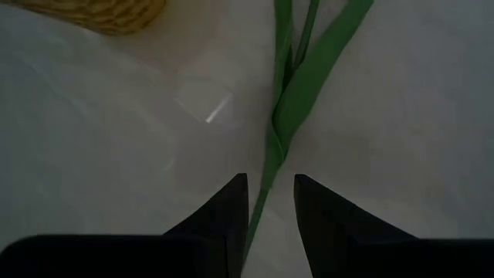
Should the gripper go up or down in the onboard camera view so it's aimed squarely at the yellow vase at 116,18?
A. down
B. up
B

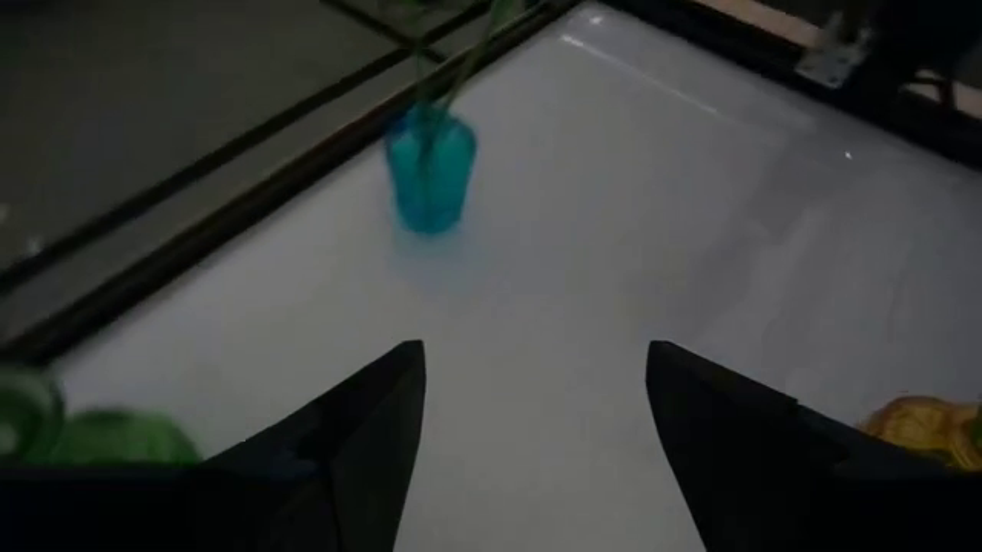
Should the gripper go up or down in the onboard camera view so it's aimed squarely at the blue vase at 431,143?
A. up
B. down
A

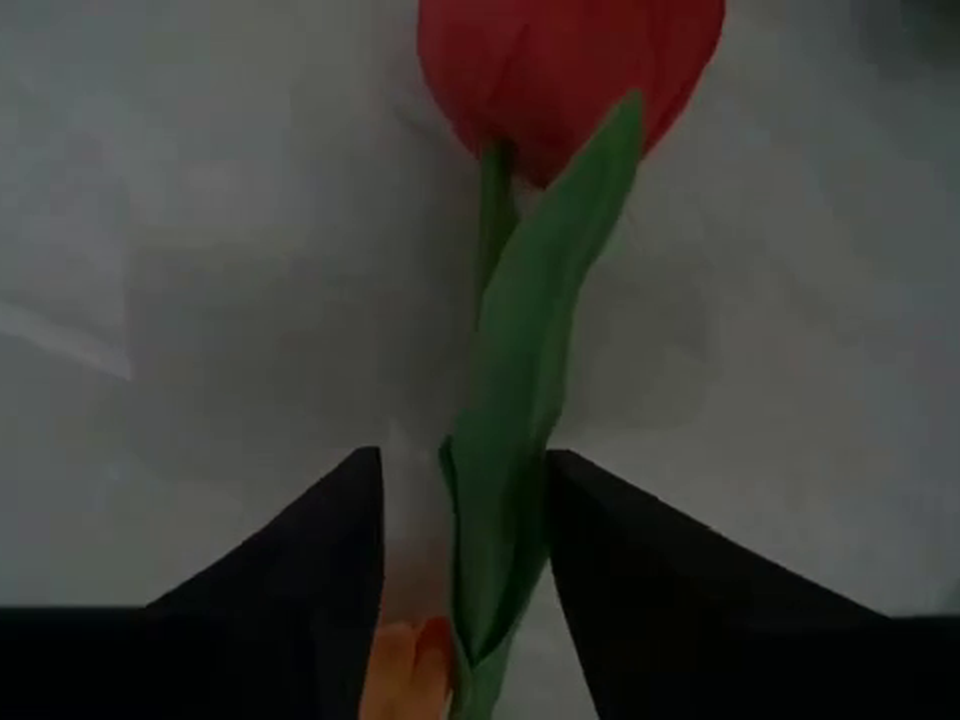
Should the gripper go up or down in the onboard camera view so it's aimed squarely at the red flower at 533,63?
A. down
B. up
B

